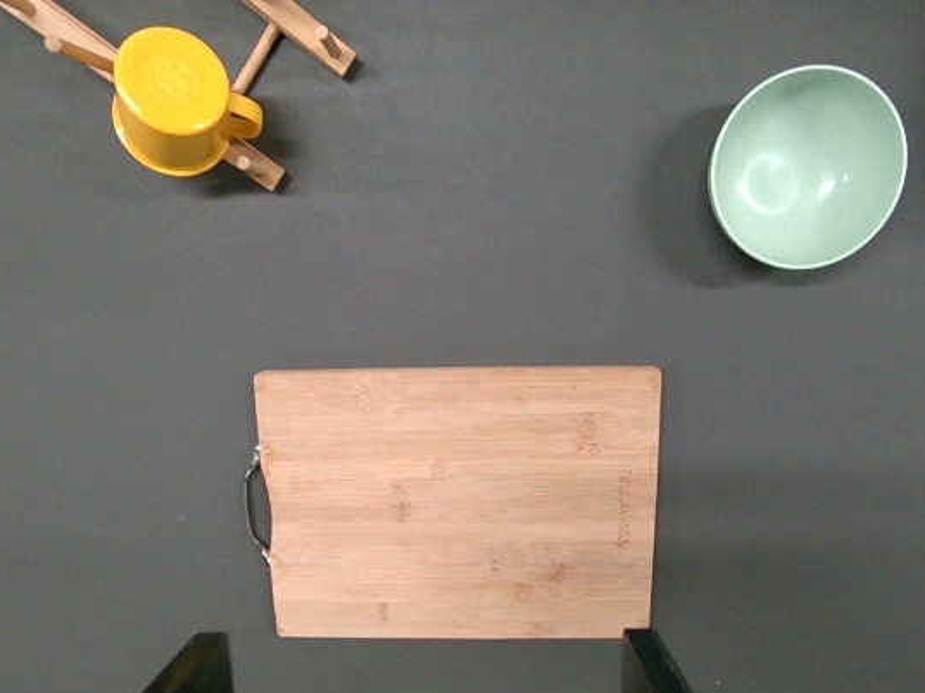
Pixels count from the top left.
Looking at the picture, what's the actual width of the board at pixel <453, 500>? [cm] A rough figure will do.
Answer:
33 cm
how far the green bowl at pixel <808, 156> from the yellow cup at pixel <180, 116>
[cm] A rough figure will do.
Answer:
44 cm
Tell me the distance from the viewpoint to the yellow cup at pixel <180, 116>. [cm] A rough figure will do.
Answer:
42 cm
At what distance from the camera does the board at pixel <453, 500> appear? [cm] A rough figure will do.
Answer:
56 cm
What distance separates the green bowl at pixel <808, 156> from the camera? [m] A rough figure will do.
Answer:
0.50 m
